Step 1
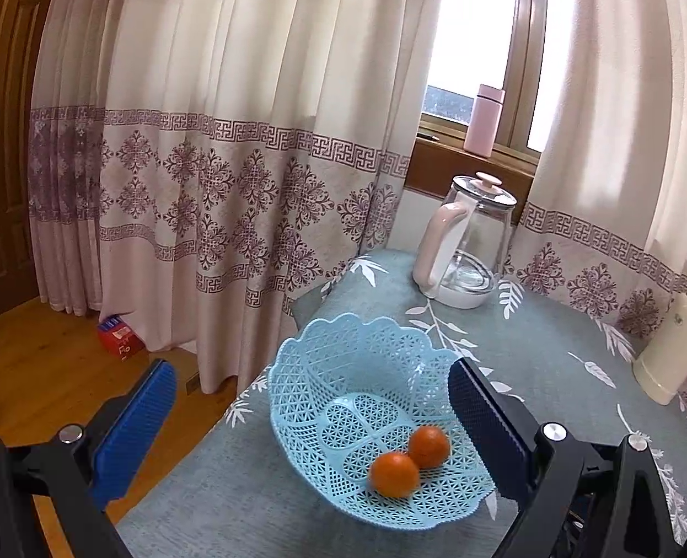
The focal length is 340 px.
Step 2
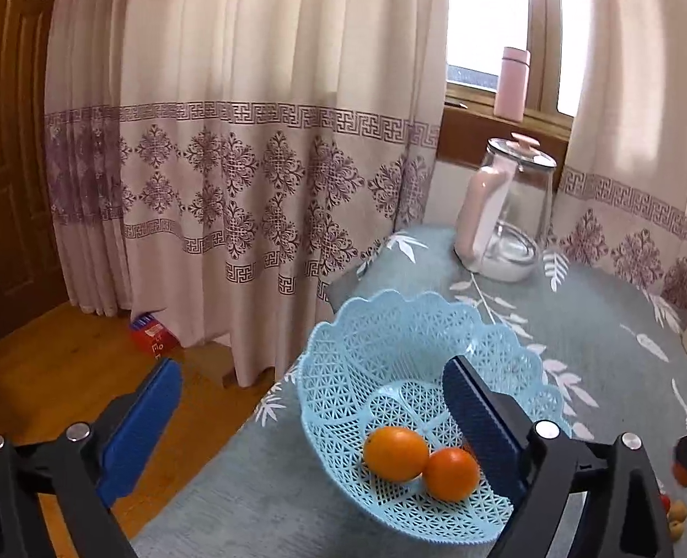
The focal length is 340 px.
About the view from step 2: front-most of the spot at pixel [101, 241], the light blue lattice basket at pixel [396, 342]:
the light blue lattice basket at pixel [396, 342]
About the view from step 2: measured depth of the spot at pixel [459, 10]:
61.0 centimetres
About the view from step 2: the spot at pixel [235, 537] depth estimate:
15.6 centimetres
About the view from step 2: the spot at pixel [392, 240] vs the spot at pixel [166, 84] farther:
the spot at pixel [166, 84]
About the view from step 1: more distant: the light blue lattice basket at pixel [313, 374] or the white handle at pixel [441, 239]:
the white handle
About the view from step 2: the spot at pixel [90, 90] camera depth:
80.7 centimetres
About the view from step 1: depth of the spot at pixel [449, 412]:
31.3 centimetres
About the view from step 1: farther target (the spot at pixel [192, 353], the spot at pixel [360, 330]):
the spot at pixel [192, 353]
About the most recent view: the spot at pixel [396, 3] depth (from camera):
48.4 centimetres
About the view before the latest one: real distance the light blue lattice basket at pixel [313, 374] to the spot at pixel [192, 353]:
101.5 centimetres
